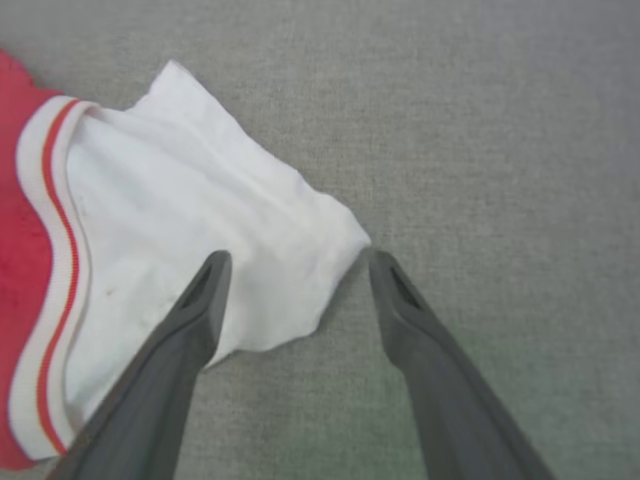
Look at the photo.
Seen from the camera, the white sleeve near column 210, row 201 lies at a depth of 13 cm.
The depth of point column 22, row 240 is 13 cm.
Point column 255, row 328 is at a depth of 12 cm.
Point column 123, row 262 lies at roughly 12 cm from the camera.
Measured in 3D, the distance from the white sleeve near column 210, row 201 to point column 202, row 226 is 1 cm.
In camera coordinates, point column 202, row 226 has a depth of 13 cm.
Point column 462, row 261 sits 13 cm from the camera.
